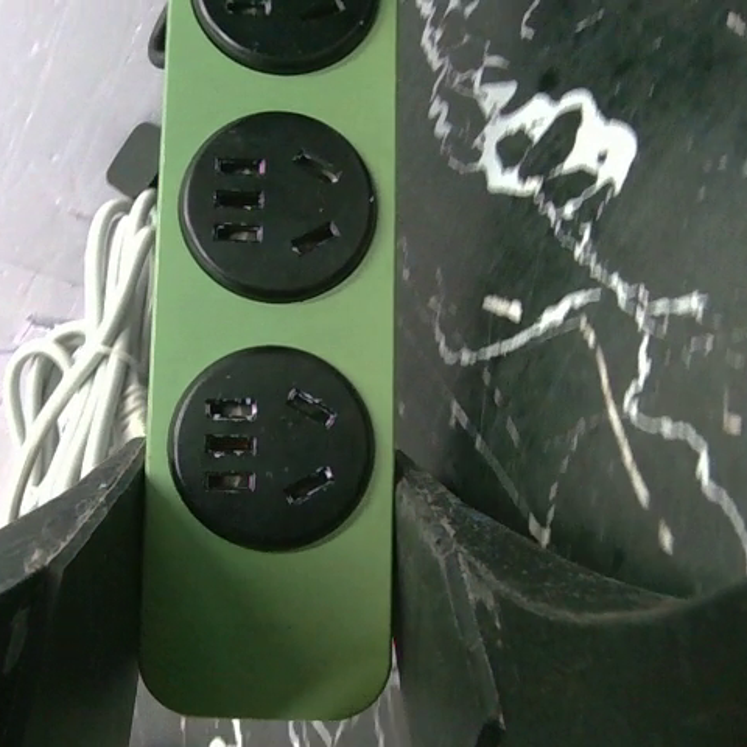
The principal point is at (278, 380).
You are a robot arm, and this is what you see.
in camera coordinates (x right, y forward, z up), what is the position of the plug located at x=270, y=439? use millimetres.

(-1, 114, -10)

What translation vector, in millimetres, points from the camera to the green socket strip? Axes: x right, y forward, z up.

(-2, 115, -44)

